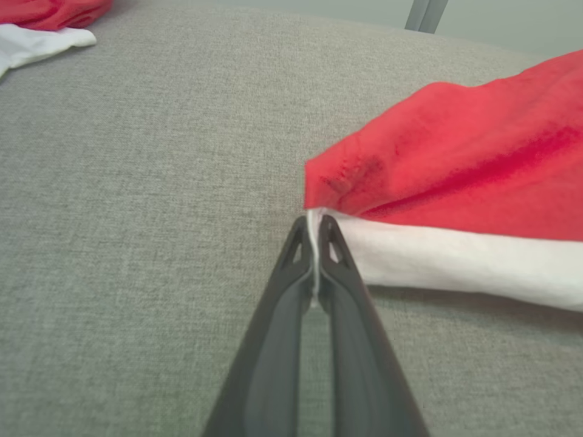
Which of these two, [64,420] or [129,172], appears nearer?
[64,420]

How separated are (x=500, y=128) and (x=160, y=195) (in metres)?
0.165

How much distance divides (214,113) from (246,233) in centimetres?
8.1

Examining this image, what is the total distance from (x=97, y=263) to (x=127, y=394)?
0.048 meters

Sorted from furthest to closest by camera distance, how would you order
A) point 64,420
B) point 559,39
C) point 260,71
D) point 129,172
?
1. point 559,39
2. point 260,71
3. point 129,172
4. point 64,420

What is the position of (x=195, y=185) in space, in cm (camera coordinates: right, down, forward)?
(-4.4, -1.5, 13.7)

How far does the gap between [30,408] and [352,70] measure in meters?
0.246

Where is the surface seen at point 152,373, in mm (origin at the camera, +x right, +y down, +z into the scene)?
(-45, 50, 98)

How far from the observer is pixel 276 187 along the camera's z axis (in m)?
0.142

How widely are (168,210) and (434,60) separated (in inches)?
9.97

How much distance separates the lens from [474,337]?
114 millimetres

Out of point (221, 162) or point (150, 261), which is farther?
point (221, 162)

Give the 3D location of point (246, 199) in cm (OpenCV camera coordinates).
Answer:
(-2.0, -0.9, 13.6)

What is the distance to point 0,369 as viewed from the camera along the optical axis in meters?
0.093

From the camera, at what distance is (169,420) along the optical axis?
9.2 centimetres

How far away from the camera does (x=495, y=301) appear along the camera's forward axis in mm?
123

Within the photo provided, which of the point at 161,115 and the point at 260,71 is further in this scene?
the point at 260,71

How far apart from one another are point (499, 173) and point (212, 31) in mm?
228

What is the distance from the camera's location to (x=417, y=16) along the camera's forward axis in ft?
1.709

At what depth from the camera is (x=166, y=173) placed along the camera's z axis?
13.9cm

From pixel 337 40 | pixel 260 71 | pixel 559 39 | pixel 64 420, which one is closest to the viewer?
pixel 64 420

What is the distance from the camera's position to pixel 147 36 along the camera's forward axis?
214mm

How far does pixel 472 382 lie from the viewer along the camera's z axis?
106 millimetres
